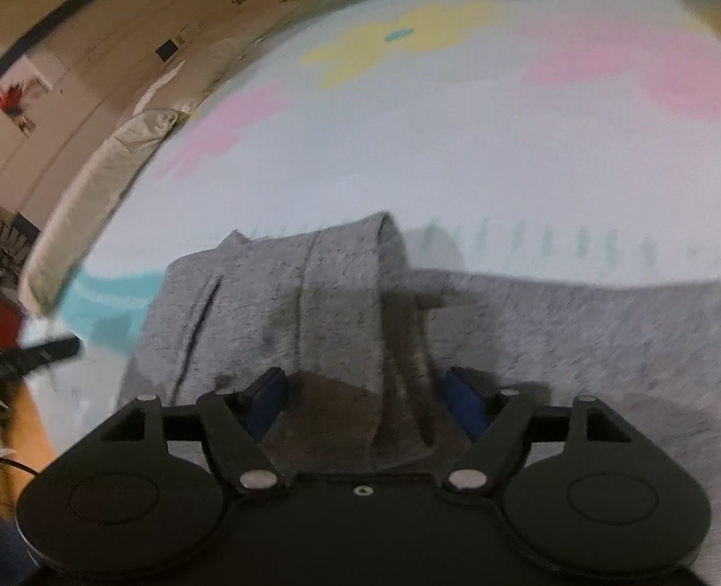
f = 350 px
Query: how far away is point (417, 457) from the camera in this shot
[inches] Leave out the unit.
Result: 4.9
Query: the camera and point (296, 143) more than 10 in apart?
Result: yes
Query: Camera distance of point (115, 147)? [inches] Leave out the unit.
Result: 23.9
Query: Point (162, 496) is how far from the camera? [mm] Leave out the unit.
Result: 47
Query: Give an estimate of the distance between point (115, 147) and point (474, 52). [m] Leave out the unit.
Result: 0.736
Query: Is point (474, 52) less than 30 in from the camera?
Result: yes
